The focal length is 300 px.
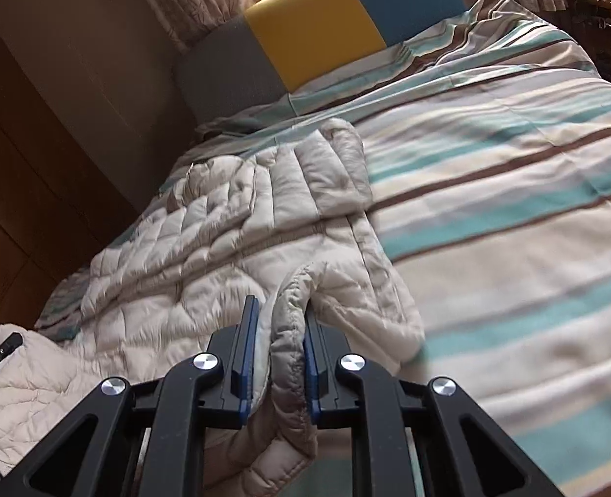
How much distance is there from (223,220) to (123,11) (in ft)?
4.87

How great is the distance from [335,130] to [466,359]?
0.32 meters

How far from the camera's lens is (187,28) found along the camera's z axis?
93.8 centimetres

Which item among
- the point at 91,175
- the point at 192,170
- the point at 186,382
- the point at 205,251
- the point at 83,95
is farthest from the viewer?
the point at 91,175

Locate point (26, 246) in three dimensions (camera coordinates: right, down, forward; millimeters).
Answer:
(-1371, 12, 1018)

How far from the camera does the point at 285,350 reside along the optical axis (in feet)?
0.33

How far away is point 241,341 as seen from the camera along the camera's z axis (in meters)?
0.09

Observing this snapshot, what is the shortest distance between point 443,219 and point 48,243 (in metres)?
1.70

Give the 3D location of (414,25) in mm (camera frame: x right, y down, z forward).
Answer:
(396, -739, 768)

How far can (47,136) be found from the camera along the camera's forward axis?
120.7cm

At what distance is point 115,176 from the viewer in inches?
64.33

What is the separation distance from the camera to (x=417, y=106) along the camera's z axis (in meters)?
0.42

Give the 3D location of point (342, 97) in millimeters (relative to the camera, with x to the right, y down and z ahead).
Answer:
(124, -465, 850)

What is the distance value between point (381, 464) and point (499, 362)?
16.9 centimetres

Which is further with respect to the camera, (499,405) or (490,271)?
(490,271)

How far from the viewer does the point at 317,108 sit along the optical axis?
878 millimetres

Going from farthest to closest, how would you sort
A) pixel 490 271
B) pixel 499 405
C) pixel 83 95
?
1. pixel 83 95
2. pixel 490 271
3. pixel 499 405

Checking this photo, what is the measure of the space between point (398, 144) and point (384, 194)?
103 mm

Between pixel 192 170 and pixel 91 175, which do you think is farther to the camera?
pixel 91 175

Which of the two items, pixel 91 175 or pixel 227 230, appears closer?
pixel 227 230

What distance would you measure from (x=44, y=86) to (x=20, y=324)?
1417mm

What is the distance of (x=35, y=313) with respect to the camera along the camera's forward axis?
993 mm

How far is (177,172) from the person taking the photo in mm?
884
